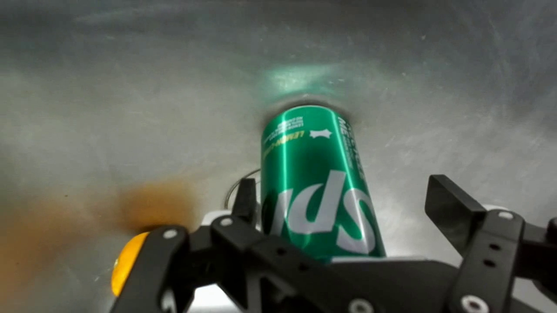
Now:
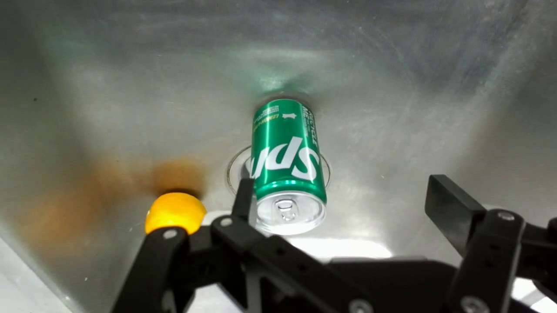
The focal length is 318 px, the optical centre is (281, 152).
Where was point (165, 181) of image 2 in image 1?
[140, 216]
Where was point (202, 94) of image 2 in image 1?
[184, 100]
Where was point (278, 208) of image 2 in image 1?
hidden
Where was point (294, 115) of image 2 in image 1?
[328, 133]
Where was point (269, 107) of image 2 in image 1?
[287, 118]
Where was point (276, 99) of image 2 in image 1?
[297, 106]
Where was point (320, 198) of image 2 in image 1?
hidden
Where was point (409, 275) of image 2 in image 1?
on the gripper
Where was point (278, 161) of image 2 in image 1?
[310, 217]
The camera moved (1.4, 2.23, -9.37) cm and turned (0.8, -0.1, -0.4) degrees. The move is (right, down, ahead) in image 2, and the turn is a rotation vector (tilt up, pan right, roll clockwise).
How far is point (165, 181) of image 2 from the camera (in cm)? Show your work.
Same point in image 1: (140, 216)
Lens distortion: small
With the camera's turn undone = (140, 216) rotated by (-0.8, 0.1, 0.4) degrees = (140, 220)
Disparity in y = 220 - 181 = 39 px
Pixels from centre = 220 - 152 = 68 px
Depth = (focal length * move down - pixels from centre * move ahead) / disparity = (318 * 2.23 - 68 * (-9.37)) / 39 = (709.14 - (-637.16)) / 39 = 1346.3 / 39 = 34.5 cm
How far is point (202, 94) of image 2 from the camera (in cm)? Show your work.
Same point in image 1: (184, 100)
Lens distortion: small
With the camera's turn undone = (184, 100) rotated by (-0.8, 0.1, 0.4) degrees = (185, 104)
Disparity in x = 185 - 202 = -17 px
Pixels from centre = 185 - 281 = -96 px
Depth = (focal length * move right - pixels from centre * move ahead) / disparity = (318 * 1.4 - (-96) * (-9.37)) / (-17) = (445.2 - 899.52) / (-17) = -454.32 / (-17) = 26.7 cm
